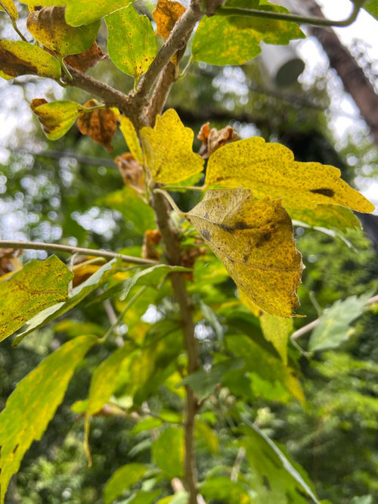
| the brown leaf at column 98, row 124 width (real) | 19 millimeters |
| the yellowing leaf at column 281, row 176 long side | 67 millimeters |
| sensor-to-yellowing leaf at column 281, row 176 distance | 231 millimeters |
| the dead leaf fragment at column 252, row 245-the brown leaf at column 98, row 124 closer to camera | the dead leaf fragment |
